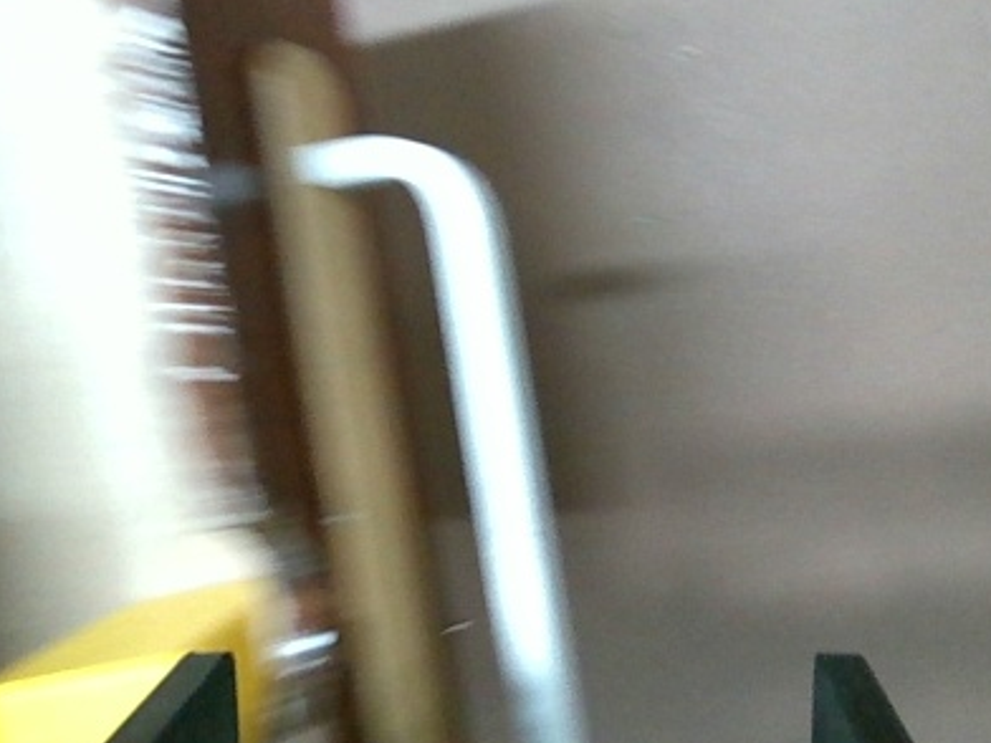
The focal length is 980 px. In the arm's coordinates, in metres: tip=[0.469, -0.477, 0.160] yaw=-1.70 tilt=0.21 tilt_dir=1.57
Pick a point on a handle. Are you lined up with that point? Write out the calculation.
Handle: pixel (549, 676)
Spot straight below the gripper: (665, 432)
Offset right in the image ≈ -0.003 m
Offset up in the image ≈ -0.014 m
Image right, in the arm's axes = (cos(yaw), sin(yaw)) = (cos(-1.70), sin(-1.70)) = (-0.129, -0.992)
Image up, in the arm's axes = (-sin(yaw), cos(yaw)) = (0.992, -0.129)
Move = offset right · image right + offset up · image up = -0.003 · (-0.129, -0.992) + (-0.014) · (0.992, -0.129) = (-0.014, 0.005) m
Target = tip + move = (0.469, -0.477) + (-0.014, 0.005) = (0.455, -0.472) m
Distance to move = √((-0.014)² + 0.005²) = 0.015 m
Lined up (within 0.02 m)? 0.015 < 0.02, so yes
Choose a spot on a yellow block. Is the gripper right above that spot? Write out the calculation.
Yellow block: pixel (34, 718)
Spot straight below the gripper: (665, 432)
Offset right in the image ≈ -0.086 m
Offset up in the image ≈ -0.008 m
Image right, in the arm's axes = (cos(yaw), sin(yaw)) = (cos(-1.70), sin(-1.70)) = (-0.129, -0.992)
Image up, in the arm's axes = (-sin(yaw), cos(yaw)) = (0.992, -0.129)
Move = offset right · image right + offset up · image up = -0.086 · (-0.129, -0.992) + (-0.008) · (0.992, -0.129) = (0.003, 0.086) m
Target = tip + move = (0.469, -0.477) + (0.003, 0.086) = (0.472, -0.391) m
Distance to move = √(0.003² + 0.086²) = 0.086 m
Lined up (within 0.02 m)? 0.086 ≥ 0.02, so no
